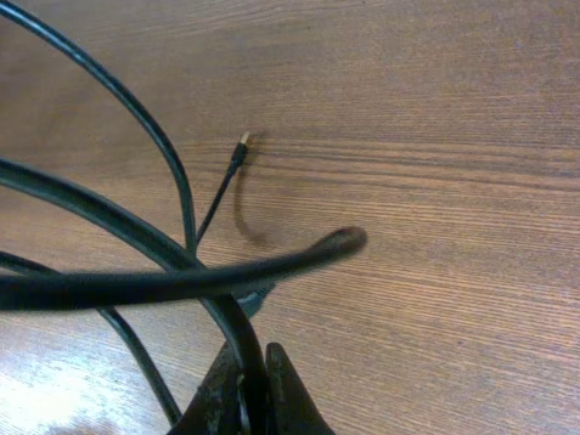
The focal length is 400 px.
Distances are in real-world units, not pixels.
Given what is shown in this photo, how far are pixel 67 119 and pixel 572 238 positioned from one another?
0.517 m

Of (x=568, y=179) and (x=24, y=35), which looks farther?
(x=24, y=35)

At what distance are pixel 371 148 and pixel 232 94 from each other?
15.3 centimetres

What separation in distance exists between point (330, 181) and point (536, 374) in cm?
18.4

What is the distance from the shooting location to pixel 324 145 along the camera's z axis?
1.095ft

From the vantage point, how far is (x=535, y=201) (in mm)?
268

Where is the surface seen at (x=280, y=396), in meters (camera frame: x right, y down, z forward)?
(-0.002, 0.030, 0.066)

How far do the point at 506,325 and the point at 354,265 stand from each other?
0.102m

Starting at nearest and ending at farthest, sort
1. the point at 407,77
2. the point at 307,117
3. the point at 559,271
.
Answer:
the point at 559,271 → the point at 407,77 → the point at 307,117

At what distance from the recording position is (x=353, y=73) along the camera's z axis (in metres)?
0.343

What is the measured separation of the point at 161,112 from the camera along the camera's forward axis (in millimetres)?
414

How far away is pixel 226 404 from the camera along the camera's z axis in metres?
0.063

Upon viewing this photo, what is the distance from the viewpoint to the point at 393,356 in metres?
0.271

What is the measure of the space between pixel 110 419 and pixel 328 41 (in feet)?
1.281

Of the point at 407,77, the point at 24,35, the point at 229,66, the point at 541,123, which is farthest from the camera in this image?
the point at 24,35

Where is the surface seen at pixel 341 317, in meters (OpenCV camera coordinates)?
(0.037, 0.073, 0.290)

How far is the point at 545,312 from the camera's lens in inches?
9.82

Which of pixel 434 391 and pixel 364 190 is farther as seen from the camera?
pixel 364 190

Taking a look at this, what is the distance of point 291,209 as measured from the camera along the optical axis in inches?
12.92

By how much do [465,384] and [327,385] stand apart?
0.088 m

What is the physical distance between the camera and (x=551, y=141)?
0.275 meters

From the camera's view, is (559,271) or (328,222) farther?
(328,222)

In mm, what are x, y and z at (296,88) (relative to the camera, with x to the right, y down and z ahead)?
(5, -118, 360)
